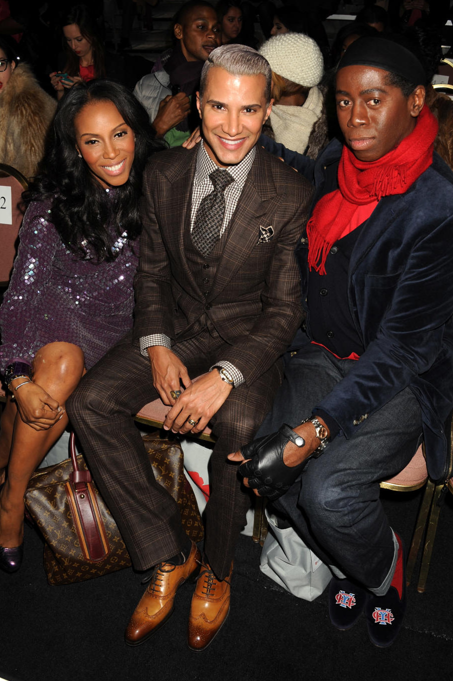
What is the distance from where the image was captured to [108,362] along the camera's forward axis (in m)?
2.19

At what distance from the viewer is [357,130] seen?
1857mm

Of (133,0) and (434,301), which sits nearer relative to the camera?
(434,301)

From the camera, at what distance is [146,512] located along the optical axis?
2080mm

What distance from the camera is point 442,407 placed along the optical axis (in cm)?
205

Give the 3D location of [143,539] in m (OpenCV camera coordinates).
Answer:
(-0.29, 0.71, 2.07)

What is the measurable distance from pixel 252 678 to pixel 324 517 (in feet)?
2.13

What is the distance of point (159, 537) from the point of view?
6.83ft

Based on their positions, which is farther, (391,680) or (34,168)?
(34,168)

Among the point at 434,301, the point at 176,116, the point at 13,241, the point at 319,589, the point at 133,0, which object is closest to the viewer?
the point at 434,301

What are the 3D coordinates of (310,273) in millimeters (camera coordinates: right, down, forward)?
(313, -250, 2166)

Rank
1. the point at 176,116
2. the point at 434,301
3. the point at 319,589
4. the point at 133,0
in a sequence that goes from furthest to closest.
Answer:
the point at 133,0, the point at 176,116, the point at 319,589, the point at 434,301

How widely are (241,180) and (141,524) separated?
4.22 ft

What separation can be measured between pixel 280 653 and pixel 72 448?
1064mm

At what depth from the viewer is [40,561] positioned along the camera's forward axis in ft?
7.93

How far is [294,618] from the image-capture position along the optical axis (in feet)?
7.30

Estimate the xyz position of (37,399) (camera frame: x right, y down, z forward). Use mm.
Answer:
(-687, 216, 2113)

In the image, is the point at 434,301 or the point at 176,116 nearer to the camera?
the point at 434,301

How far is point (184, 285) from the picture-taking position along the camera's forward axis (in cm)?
227

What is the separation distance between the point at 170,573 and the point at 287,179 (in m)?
1.51

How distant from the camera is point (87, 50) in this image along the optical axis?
15.3 ft

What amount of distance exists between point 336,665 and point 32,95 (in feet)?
11.3

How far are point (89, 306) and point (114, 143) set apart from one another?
64cm
